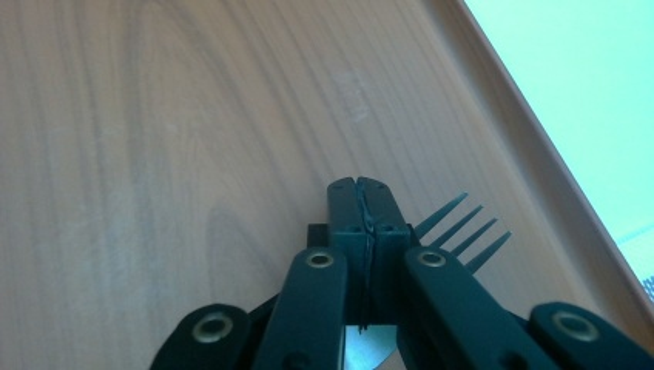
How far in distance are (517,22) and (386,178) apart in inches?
4.25

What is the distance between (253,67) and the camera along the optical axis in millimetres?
133

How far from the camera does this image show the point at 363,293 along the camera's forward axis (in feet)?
0.25

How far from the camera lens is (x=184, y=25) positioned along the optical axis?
0.14 metres

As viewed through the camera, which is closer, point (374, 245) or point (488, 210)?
point (374, 245)

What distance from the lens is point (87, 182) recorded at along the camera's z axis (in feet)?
0.37

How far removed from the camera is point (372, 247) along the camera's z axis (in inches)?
2.99

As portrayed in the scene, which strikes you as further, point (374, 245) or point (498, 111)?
point (498, 111)

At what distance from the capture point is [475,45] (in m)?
0.14

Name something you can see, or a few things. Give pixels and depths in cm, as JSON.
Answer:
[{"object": "fork", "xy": [461, 227], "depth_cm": 12.1}, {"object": "tray", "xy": [193, 153], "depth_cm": 11.9}]

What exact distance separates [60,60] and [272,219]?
0.328 feet

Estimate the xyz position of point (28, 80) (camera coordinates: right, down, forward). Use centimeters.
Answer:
(-10.8, -3.8, 12.1)

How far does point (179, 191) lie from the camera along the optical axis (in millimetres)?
114

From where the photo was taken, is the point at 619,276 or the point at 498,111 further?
the point at 498,111

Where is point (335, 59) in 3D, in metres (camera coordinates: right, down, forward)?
(0.004, -0.052, 0.138)

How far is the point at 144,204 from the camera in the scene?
0.366 ft

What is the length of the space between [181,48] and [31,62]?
0.05m

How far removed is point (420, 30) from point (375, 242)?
11.3 cm
